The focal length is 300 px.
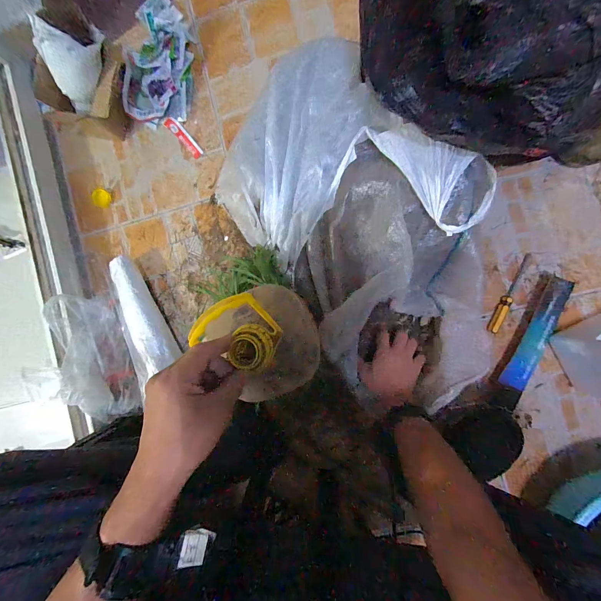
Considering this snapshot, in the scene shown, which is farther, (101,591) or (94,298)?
(94,298)

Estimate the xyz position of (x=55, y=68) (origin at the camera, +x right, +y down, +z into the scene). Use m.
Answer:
(-0.454, -0.431, 0.551)

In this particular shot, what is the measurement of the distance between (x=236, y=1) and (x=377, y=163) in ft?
1.702

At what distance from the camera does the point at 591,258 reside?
567 millimetres

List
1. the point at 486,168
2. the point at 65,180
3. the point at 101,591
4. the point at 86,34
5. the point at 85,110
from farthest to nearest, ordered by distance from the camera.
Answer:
the point at 65,180, the point at 85,110, the point at 86,34, the point at 486,168, the point at 101,591

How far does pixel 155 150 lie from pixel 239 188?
31.3 cm

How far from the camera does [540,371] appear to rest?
1.932ft

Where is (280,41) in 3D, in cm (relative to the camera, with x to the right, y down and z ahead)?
(-4.4, -56.2, 64.3)

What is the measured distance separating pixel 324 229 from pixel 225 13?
0.546m

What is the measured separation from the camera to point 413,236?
0.540 meters

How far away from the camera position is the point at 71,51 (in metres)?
0.536

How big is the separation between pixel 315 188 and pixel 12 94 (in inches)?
27.79

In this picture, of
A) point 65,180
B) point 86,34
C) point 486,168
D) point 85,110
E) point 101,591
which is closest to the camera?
point 101,591

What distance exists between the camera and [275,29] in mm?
642

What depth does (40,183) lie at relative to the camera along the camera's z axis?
2.173ft

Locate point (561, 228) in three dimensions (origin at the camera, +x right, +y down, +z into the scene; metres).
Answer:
(0.506, -0.141, 0.577)

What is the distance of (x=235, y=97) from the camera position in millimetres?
652

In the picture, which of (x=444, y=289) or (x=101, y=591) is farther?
(x=444, y=289)

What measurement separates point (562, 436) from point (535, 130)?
559 millimetres

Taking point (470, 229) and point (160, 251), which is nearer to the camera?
point (470, 229)

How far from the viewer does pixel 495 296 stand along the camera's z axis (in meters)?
0.595

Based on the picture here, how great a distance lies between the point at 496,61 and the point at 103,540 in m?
0.684

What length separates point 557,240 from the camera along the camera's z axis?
57.9cm
